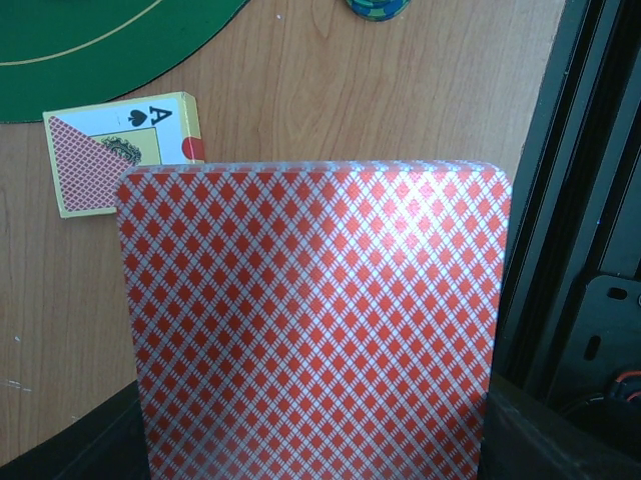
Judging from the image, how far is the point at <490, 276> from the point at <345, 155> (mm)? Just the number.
178
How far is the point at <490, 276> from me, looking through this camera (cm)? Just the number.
6.7
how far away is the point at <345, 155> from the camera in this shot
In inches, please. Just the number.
9.2
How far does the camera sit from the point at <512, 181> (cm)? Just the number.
22.7
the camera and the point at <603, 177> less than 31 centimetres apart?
yes
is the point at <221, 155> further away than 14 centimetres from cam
yes
